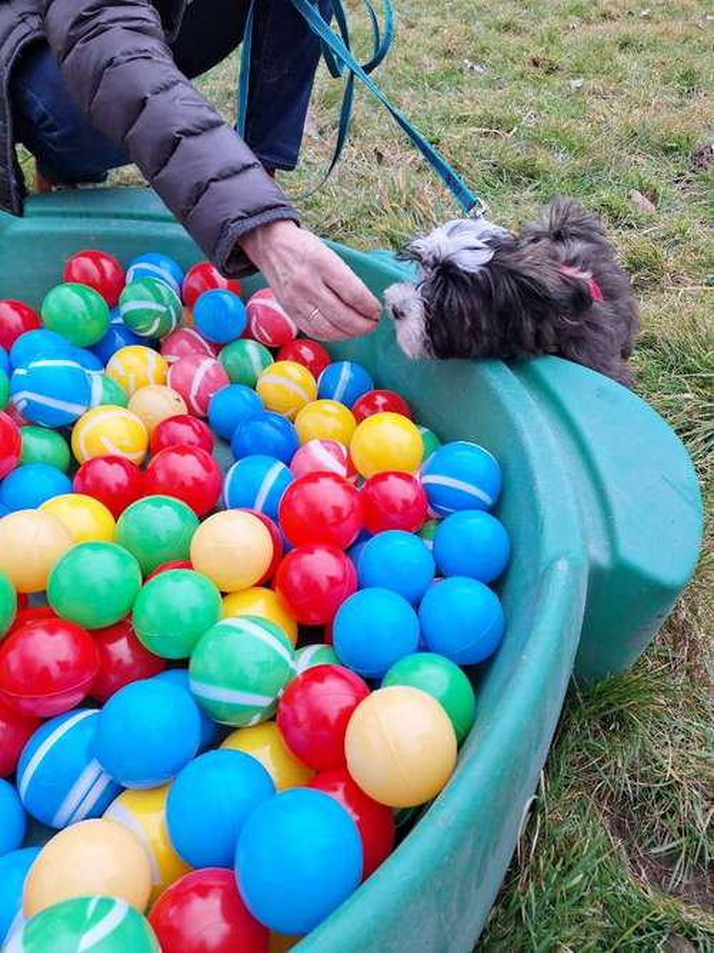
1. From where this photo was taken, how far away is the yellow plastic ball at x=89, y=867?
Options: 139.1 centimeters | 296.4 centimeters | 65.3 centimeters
65.3 centimeters
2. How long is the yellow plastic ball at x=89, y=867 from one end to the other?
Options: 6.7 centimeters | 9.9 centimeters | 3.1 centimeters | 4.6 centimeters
6.7 centimeters
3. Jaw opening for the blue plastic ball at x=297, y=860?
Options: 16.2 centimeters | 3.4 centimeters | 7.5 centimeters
7.5 centimeters
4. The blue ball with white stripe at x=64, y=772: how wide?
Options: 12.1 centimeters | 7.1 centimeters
7.1 centimeters
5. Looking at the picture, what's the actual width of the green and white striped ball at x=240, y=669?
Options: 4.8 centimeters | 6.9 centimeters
6.9 centimeters
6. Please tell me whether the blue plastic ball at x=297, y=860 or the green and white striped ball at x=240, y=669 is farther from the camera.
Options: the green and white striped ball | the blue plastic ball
the green and white striped ball
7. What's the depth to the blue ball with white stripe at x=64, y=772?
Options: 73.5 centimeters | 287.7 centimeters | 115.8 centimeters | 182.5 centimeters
73.5 centimeters
